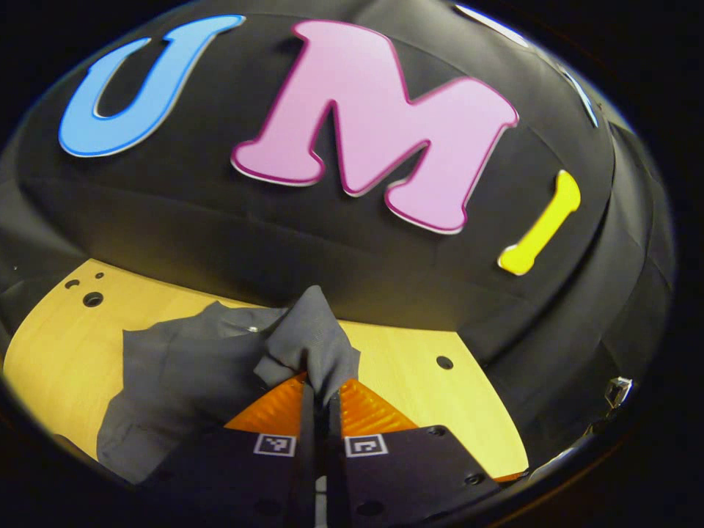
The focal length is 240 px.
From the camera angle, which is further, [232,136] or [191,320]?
[191,320]

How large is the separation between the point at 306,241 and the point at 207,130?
9.24 inches

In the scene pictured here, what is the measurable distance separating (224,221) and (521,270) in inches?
23.70

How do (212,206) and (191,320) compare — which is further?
(191,320)

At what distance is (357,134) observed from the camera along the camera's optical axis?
24.1cm

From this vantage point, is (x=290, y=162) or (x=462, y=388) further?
(x=462, y=388)

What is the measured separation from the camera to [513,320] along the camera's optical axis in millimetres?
615

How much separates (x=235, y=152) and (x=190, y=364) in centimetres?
36.9

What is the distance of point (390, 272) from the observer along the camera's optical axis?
1.341ft

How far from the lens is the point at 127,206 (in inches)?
9.64

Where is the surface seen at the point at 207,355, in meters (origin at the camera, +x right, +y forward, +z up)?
(-0.238, 0.313, -0.176)

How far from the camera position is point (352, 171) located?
27.4 cm

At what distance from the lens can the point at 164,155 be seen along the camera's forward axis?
210 millimetres

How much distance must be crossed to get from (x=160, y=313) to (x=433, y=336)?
0.685m

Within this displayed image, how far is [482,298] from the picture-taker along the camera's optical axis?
50.2 centimetres

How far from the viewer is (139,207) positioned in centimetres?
25.3

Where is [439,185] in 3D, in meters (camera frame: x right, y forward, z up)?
(0.125, 0.296, 0.124)

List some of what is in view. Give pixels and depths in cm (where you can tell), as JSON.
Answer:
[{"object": "black cloth wall", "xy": [323, 242], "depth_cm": 35.1}, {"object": "wooden table", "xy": [67, 345]}]
